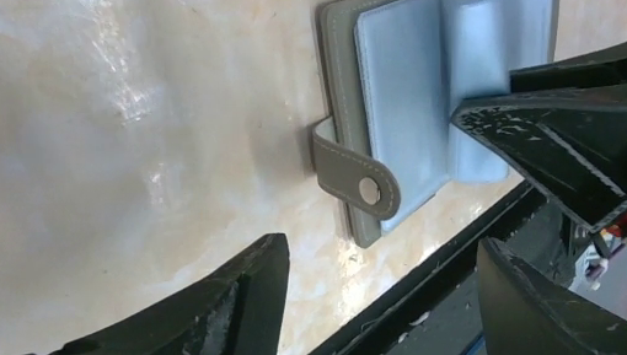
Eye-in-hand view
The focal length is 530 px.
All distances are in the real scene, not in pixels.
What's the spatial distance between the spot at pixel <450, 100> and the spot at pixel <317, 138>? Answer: 7.0 cm
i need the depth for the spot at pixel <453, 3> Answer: 21.1 cm
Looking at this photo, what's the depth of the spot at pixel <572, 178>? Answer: 22.0 cm
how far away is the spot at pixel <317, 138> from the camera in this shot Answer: 19.9 cm
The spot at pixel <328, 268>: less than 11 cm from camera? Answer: no
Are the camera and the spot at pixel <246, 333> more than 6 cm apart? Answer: yes
